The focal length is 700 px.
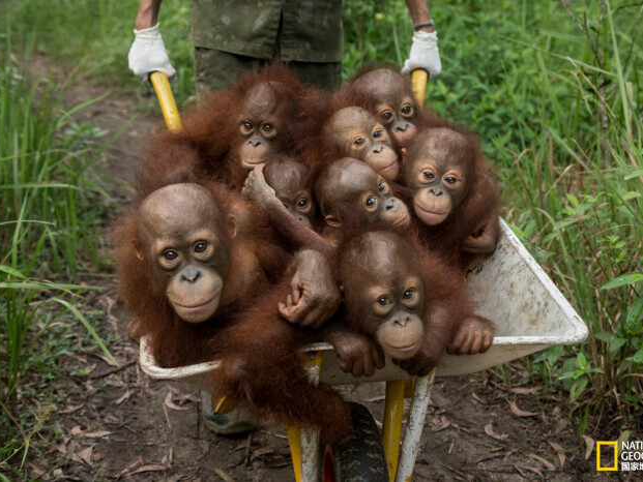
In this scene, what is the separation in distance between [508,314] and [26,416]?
6.27 ft

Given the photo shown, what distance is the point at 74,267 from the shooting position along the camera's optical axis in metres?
3.67

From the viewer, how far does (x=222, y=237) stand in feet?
6.27

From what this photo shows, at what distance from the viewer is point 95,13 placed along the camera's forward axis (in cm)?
747

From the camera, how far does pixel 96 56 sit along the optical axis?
667 cm

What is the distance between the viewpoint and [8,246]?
355cm

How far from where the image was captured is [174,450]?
2.78 metres

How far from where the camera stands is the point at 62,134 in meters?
4.41

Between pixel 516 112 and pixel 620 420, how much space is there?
204 centimetres

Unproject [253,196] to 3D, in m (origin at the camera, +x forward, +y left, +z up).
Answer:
(2.30, 0.22, 0.15)

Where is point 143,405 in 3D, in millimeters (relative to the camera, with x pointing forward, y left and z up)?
(3039, 769, -714)

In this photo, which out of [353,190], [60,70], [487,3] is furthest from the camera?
[60,70]

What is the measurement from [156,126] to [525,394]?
1.97 m

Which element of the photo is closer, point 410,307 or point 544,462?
point 410,307

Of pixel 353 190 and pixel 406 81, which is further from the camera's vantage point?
pixel 406 81

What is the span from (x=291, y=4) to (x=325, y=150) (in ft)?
2.93

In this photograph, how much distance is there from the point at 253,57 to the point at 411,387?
1.65 metres

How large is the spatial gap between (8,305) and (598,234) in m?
2.25

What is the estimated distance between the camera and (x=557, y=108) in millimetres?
3344

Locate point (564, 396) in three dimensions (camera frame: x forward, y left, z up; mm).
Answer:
(2913, -1018, -652)

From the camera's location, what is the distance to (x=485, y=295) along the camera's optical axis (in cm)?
235

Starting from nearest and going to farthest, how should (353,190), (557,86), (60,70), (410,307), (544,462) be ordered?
(410,307) → (353,190) → (544,462) → (557,86) → (60,70)
